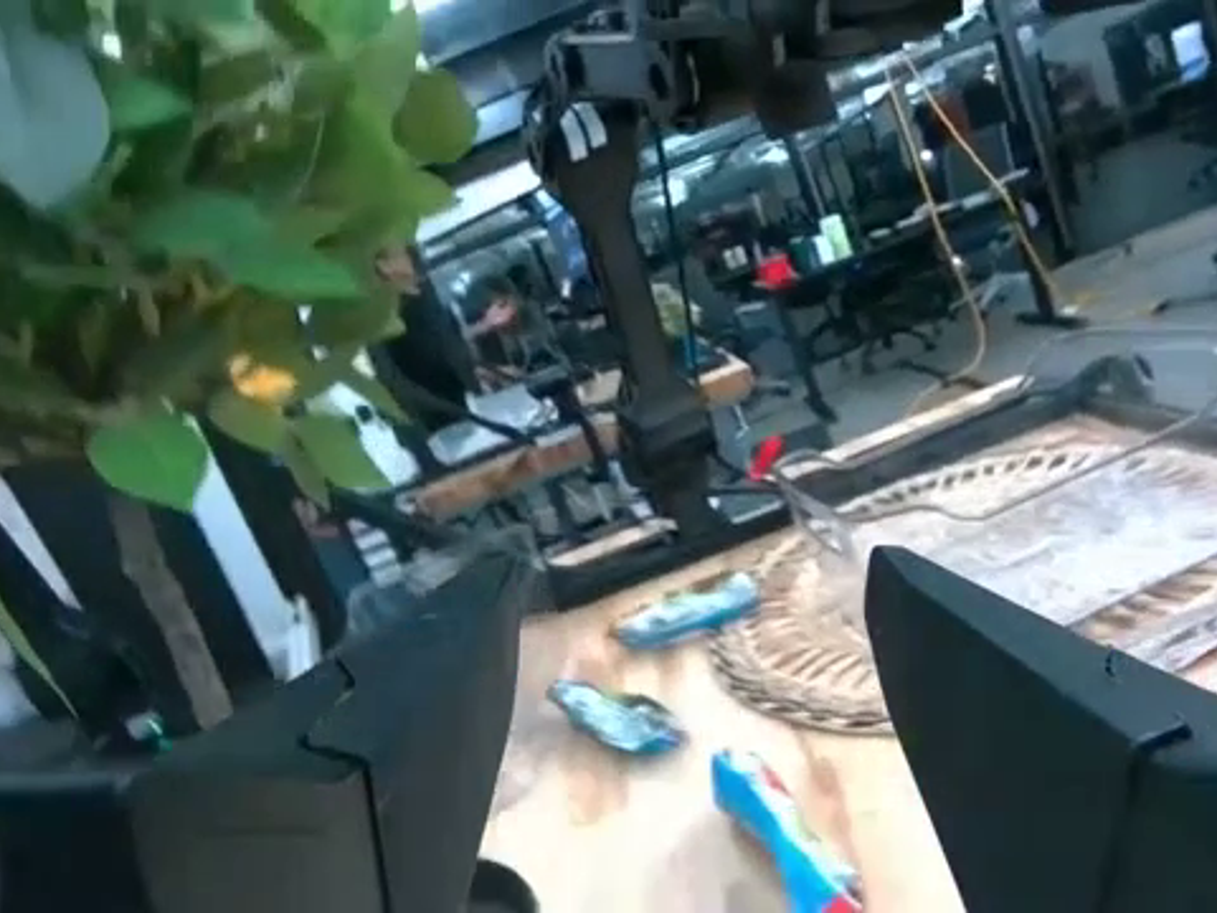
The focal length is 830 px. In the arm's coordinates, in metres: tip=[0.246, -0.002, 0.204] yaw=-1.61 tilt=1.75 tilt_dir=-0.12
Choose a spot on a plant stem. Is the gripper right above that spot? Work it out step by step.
Plant stem: pixel (145, 566)
Where the gripper would land: below the image
Error right in the image ≈ -0.132 m
Error up in the image ≈ 0.092 m
Image right, in the arm's axes = (cos(yaw), sin(yaw)) = (cos(-1.61), sin(-1.61)) = (-0.039, -0.999)
Image up, in the arm's axes = (-sin(yaw), cos(yaw)) = (0.999, -0.039)
Move = error right × image right + error up × image up = -0.132 × (-0.039, -0.999) + 0.092 × (0.999, -0.039) = (0.097, 0.128) m
New position = tip + move = (0.246, -0.002) + (0.097, 0.128) = (0.343, 0.126) m
Length of the move = √(0.097² + 0.128²) = 0.161 m
Lined up (within 0.02 m)? 0.161 ≥ 0.02, so no
